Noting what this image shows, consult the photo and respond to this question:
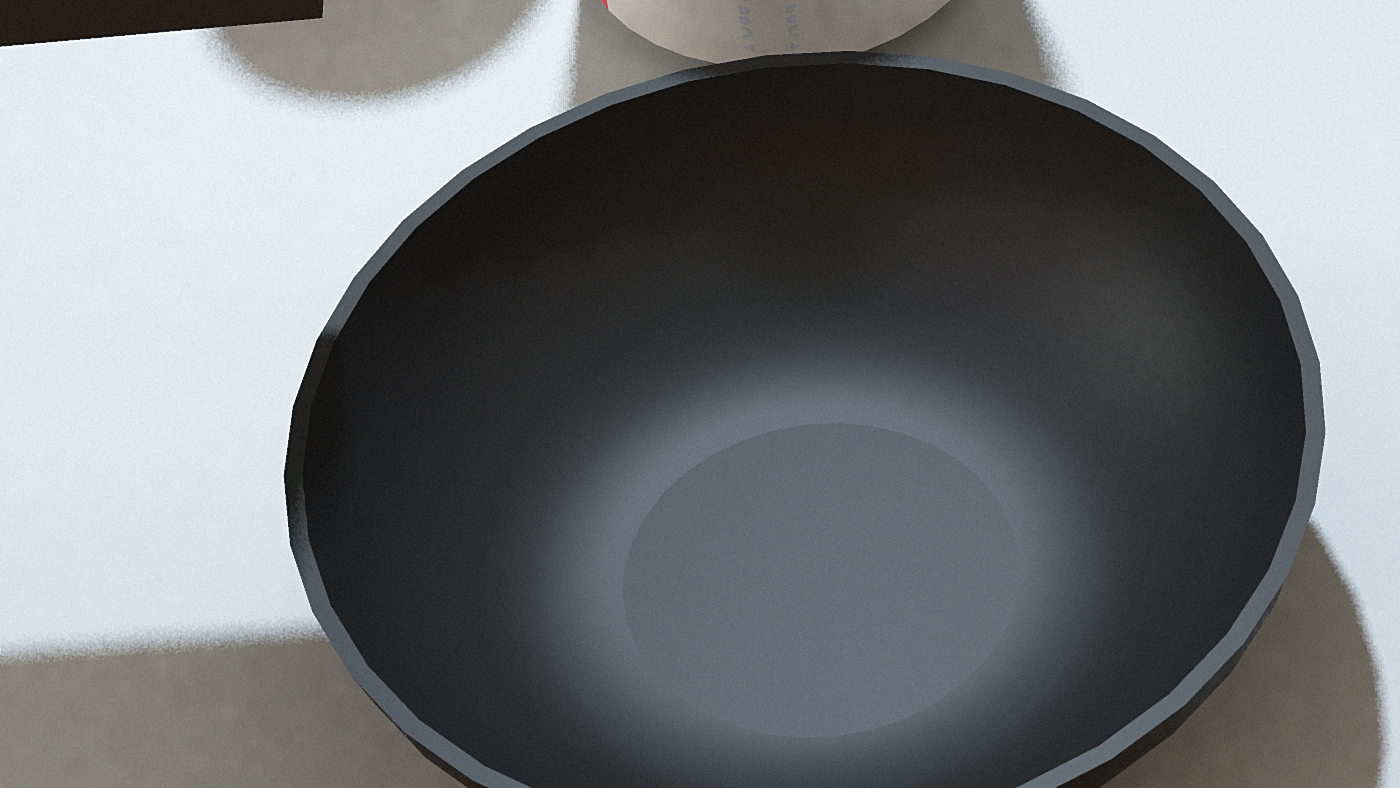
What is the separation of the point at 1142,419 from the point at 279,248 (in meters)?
0.167

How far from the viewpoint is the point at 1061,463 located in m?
0.676

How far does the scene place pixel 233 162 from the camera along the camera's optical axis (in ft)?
2.464

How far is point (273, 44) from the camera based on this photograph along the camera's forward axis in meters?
0.771

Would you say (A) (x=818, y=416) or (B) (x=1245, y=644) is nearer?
(B) (x=1245, y=644)

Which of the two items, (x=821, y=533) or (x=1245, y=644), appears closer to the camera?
(x=1245, y=644)

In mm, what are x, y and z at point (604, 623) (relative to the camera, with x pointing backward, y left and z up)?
(-666, 16, -38)

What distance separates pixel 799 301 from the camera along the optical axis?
699 mm

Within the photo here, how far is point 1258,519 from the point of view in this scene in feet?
2.089

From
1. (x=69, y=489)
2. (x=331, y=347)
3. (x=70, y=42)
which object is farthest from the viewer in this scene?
(x=70, y=42)

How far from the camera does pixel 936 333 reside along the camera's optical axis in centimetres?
69.3

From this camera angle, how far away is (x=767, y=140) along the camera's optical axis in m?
0.696

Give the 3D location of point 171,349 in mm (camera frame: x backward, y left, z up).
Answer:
(-722, 95, 8)

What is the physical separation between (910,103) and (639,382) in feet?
0.219

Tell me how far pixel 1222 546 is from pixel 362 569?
0.138 meters

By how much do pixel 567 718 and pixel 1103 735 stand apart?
8.7 centimetres

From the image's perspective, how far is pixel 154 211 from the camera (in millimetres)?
745
